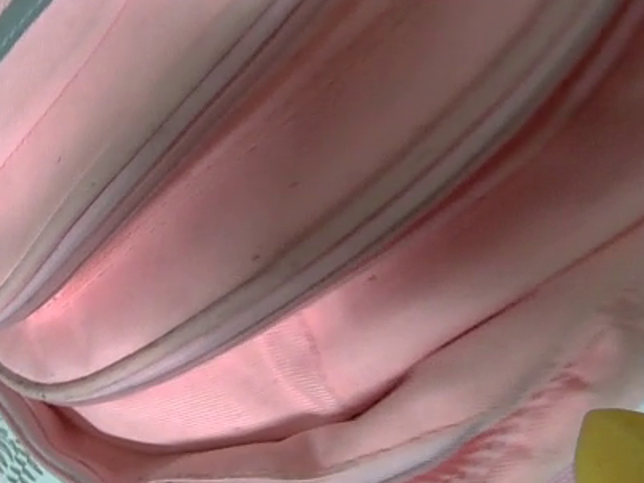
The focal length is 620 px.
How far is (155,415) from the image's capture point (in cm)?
17.3

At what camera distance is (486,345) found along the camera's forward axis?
0.133m

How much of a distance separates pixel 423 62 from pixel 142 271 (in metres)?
0.078

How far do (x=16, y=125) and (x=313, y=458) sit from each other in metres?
0.107

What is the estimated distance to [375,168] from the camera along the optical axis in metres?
0.113

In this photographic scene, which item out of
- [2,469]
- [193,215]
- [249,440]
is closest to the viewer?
[193,215]

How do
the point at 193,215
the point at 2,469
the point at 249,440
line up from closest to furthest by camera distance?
the point at 193,215
the point at 249,440
the point at 2,469

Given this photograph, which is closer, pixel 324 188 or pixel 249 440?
pixel 324 188

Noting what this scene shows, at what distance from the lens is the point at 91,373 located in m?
0.158

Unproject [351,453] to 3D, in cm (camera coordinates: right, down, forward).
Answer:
(0.6, 4.6, 13.9)

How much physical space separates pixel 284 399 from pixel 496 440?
50 millimetres

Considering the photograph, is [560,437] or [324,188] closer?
[324,188]

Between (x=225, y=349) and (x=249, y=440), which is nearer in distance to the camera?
(x=225, y=349)

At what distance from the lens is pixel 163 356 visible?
14.3cm

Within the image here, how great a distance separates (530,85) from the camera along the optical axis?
0.350 feet

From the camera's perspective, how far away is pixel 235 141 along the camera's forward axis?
0.124m

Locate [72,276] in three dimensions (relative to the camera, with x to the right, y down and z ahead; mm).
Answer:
(-62, 9, 150)

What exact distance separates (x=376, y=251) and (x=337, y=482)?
5.6 centimetres

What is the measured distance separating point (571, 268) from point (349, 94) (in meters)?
0.059

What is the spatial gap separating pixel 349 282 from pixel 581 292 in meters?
0.048

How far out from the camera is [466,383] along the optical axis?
5.18 inches

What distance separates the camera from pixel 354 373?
0.478ft

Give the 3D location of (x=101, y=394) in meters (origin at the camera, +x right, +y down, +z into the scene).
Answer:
(-0.057, 0.040, 0.159)
